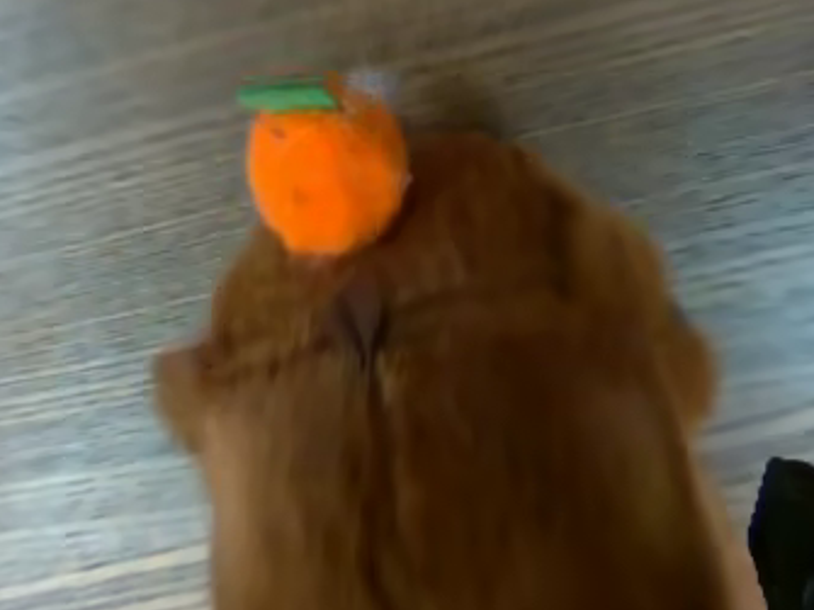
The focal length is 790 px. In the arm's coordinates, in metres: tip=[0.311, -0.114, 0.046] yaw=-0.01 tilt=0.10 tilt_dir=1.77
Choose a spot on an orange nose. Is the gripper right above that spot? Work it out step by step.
Orange nose: at (324, 178)
Going straight down, the gripper lands at: (367, 493)
Error right in the picture ≈ -0.006 m
Error up in the picture ≈ 0.036 m
Picture right, in the arm's axes = (cos(yaw), sin(yaw)) = (cos(-0.01), sin(-0.01)) = (1.000, -0.010)
Picture up, in the arm's axes = (-sin(yaw), cos(yaw)) = (0.010, 1.000)
Move = error right × picture right + error up × picture up = -0.006 × (1.000, -0.010) + 0.036 × (0.010, 1.000) = (-0.006, 0.036) m
Goal = tip + move = (0.311, -0.114) + (-0.006, 0.036) = (0.305, -0.078) m
Length of the move = √((-0.006)² + 0.036²) = 0.036 m
Lined up (within 0.02 m)? 0.036 ≥ 0.02, so no
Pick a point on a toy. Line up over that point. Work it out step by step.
Toy: at (450, 426)
Going straight down, the gripper lands at: (367, 493)
Error right in the picture ≈ 0.009 m
Error up in the picture ≈ 0.012 m
Picture right, in the arm's axes = (cos(yaw), sin(yaw)) = (cos(-0.01), sin(-0.01)) = (1.000, -0.010)
Picture up, in the arm's axes = (-sin(yaw), cos(yaw)) = (0.010, 1.000)
Move = error right × picture right + error up × picture up = 0.009 × (1.000, -0.010) + 0.012 × (0.010, 1.000) = (0.009, 0.012) m
Goal = tip + move = (0.311, -0.114) + (0.009, 0.012) = (0.320, -0.102) m
Length of the move = √(0.009² + 0.012²) = 0.015 m
Lined up already (within 0.02 m)? 0.015 < 0.02, so yes
